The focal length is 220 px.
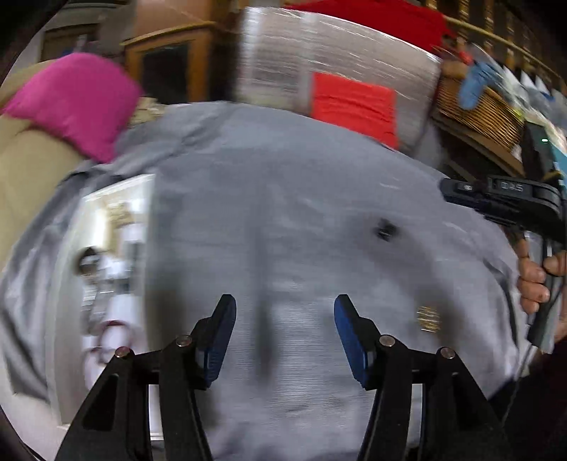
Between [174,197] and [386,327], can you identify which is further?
[174,197]

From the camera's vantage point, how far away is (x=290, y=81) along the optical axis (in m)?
0.826

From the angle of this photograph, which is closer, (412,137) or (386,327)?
(386,327)

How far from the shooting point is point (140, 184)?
276 mm

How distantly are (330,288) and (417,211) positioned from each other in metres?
0.304

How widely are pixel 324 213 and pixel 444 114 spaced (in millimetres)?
898

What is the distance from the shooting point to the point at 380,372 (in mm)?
61

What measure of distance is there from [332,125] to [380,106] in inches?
12.45

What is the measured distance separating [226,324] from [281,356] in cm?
9.9

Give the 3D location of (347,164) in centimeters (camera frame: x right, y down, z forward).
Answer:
(16.6, -20.5, 52.1)

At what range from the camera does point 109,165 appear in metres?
0.341

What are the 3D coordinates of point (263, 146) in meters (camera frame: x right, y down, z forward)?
(-0.053, -0.261, 0.545)

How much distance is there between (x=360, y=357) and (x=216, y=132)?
0.620m

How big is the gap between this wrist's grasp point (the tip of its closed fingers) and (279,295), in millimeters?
93

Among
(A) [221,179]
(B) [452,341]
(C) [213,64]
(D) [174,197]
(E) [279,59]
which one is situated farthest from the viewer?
(E) [279,59]

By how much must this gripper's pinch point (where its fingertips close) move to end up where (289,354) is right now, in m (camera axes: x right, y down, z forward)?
(0.006, 0.065, 0.050)

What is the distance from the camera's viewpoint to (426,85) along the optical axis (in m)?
0.693

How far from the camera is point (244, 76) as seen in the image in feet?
2.673

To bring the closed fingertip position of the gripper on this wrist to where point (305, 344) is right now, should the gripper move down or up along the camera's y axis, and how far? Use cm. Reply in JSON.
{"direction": "down", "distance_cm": 5.9}

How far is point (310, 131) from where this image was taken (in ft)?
1.982

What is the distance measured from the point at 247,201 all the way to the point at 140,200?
176 millimetres

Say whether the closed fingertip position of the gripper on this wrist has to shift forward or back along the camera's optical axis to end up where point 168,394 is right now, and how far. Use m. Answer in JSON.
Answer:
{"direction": "back", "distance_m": 0.082}

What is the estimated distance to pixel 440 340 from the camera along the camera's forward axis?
0.194 meters

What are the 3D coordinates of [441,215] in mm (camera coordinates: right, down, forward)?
(364, -65, 402)

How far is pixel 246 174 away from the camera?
1.296 feet

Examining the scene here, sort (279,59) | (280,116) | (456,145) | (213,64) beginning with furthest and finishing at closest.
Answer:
(456,145) > (279,59) > (213,64) > (280,116)
